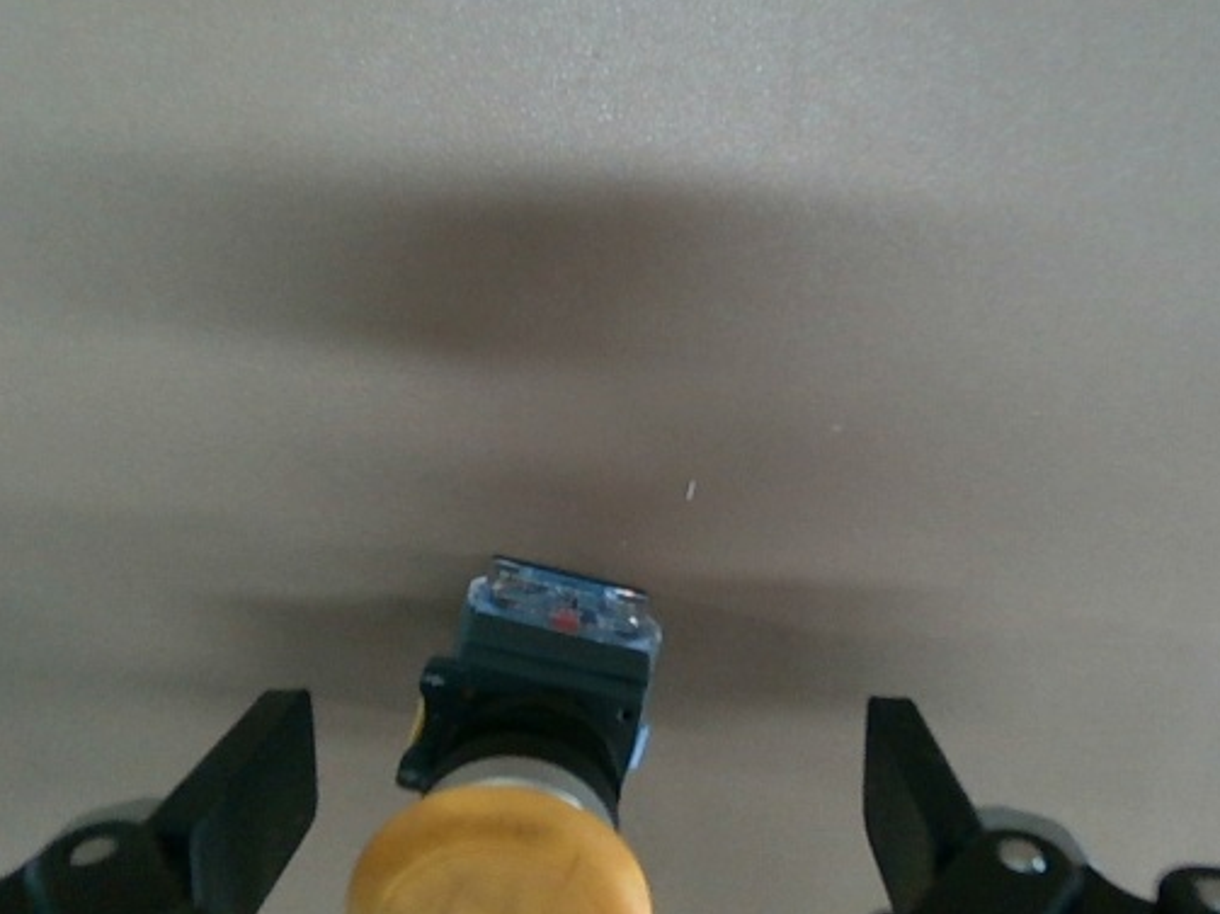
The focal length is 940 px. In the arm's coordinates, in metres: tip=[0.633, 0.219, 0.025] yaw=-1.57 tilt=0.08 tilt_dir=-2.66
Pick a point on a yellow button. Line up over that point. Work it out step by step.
Yellow button: at (498, 886)
Going straight down, the gripper lands at: (599, 721)
Gap right in the image ≈ -0.011 m
Gap up in the image ≈ 0.008 m (measured in the arm's xy plane; from this camera angle, the point appears below the landing spot)
Image right, in the arm's axes = (cos(yaw), sin(yaw)) = (cos(-1.57), sin(-1.57)) = (0.001, -1.000)
Image up, in the arm's axes = (-sin(yaw), cos(yaw)) = (1.000, 0.001)
Move = gap right · image right + gap up · image up = -0.011 · (0.001, -1.000) + 0.008 · (1.000, 0.001) = (0.008, 0.011) m
New position = tip + move = (0.633, 0.219) + (0.008, 0.011) = (0.641, 0.230) m
Distance to move = √(0.008² + 0.011²) = 0.014 m
Lined up already (within 0.02 m)? 0.014 < 0.02, so yes
